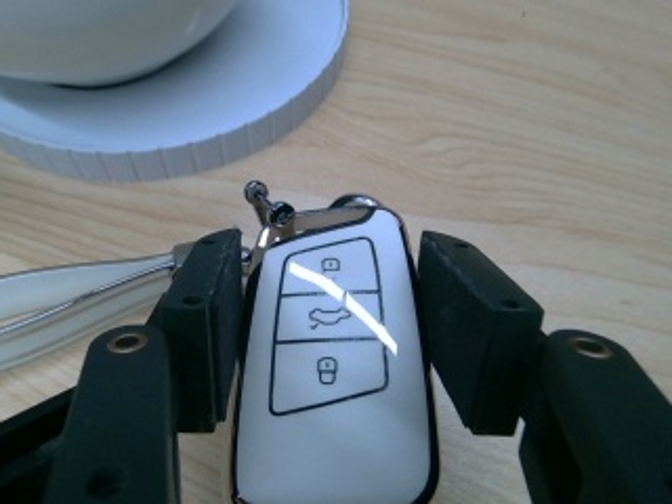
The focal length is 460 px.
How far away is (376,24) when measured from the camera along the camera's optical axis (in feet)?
0.693

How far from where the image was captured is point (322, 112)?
0.593ft

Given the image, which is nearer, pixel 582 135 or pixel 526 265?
pixel 526 265

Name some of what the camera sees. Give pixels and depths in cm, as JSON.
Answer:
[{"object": "white car key fob", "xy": [332, 355], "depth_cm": 7.5}, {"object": "round base plate", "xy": [164, 103], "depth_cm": 15.7}]

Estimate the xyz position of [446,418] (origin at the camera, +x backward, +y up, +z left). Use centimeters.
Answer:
(-12.6, -4.5, -2.9)

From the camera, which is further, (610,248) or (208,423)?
(610,248)

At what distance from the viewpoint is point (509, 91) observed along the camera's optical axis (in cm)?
19.7

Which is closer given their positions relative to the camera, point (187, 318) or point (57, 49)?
point (187, 318)

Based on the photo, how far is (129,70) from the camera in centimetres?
14.2

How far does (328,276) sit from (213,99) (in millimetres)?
107

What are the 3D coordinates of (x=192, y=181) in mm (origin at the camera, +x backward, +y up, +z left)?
(-158, 25, 51)

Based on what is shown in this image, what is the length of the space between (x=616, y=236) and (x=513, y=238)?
3.7 centimetres

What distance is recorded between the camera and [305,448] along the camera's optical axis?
0.069m

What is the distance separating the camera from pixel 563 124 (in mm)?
191

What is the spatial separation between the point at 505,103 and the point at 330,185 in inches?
3.34

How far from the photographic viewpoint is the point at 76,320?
0.125 m

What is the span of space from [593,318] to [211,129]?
0.138 meters

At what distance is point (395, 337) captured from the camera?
77 millimetres
